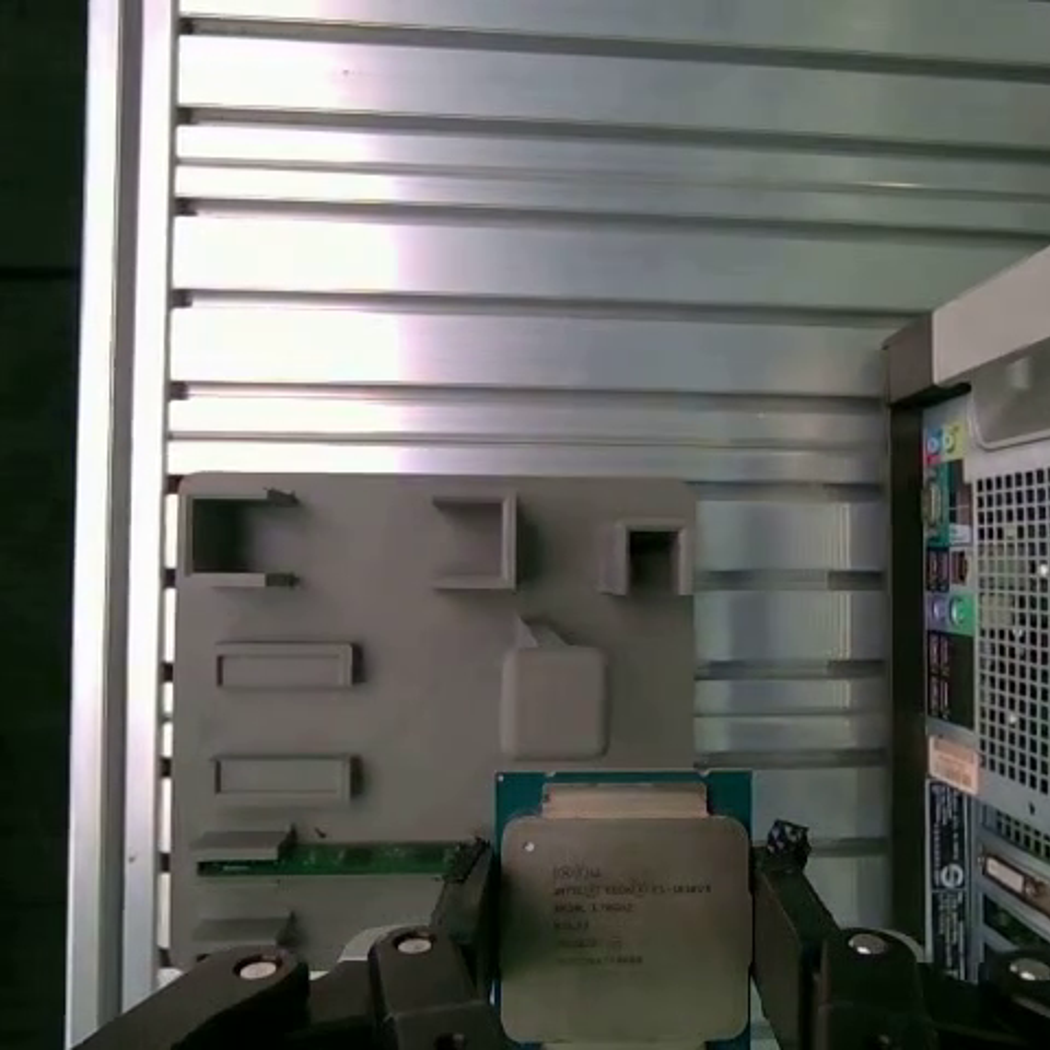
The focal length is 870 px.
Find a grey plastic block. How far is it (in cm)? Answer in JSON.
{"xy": [250, 666], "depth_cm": 34.9}
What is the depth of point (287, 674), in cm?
35.0
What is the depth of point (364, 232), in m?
0.376
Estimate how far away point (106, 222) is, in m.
0.366
